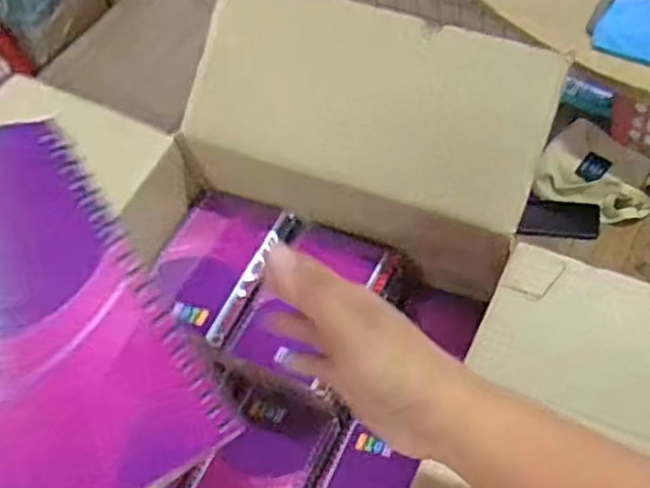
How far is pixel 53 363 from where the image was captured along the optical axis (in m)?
0.254

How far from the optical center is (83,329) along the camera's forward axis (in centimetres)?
26.3

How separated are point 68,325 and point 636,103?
3.618 feet

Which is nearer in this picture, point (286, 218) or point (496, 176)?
point (496, 176)

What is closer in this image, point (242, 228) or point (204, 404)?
point (204, 404)

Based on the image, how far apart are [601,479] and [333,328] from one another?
16.0cm

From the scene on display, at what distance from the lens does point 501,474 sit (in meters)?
0.343

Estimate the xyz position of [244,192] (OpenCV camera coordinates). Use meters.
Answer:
(-0.065, -0.043, 0.656)

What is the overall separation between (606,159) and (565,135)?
0.094 metres

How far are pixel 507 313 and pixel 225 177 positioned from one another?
0.295 m

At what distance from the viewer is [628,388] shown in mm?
430

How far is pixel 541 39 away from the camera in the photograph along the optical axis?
3.898ft

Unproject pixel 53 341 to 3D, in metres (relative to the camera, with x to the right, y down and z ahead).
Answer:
(-0.087, 0.034, 0.258)

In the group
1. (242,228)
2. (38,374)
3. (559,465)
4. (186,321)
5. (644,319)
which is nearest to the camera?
(38,374)

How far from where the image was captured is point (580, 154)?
4.093ft

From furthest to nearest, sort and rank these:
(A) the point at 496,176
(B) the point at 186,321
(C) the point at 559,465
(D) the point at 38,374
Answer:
(B) the point at 186,321
(A) the point at 496,176
(C) the point at 559,465
(D) the point at 38,374

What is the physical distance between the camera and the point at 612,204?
1204mm

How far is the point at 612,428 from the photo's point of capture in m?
0.423

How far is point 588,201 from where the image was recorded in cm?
122.5

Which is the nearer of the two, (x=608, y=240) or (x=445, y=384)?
(x=445, y=384)

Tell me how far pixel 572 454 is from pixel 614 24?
3.273ft

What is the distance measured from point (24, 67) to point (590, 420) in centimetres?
136.2

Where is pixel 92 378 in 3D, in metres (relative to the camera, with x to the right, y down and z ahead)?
(-0.075, 0.047, 0.257)
